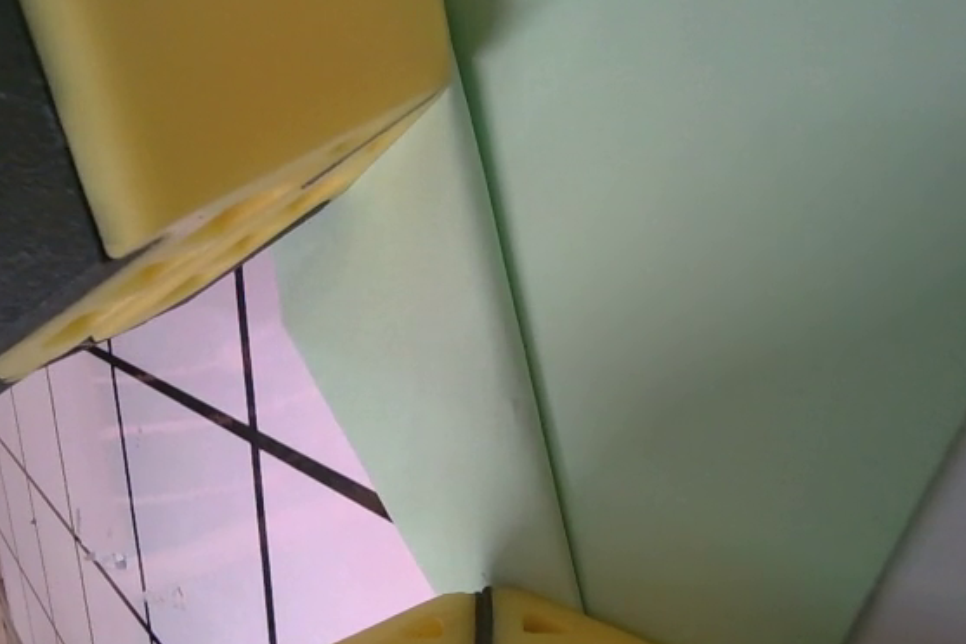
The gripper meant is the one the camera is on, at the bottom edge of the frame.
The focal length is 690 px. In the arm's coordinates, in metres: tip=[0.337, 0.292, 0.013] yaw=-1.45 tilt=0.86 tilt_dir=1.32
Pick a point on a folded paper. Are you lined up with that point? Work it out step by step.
Folded paper: pixel (750, 269)
Going straight down, the gripper lands at: (508, 620)
Error right in the image ~ 0.033 m
Error up in the image ~ 0.048 m
Image right, in the arm's axes = (cos(yaw), sin(yaw)) = (cos(-1.45), sin(-1.45)) = (0.121, -0.993)
Image up, in the arm's axes = (-sin(yaw), cos(yaw)) = (0.993, 0.121)
Move = error right * image right + error up * image up = 0.033 * (0.121, -0.993) + 0.048 * (0.993, 0.121) = (0.052, -0.027) m
Goal = tip + move = (0.337, 0.292) + (0.052, -0.027) = (0.389, 0.265) m
Distance to move = sqrt(0.052**2 + (-0.027)**2) = 0.059 m
Lined up (within 0.02 m)? 0.059 >= 0.02, so no
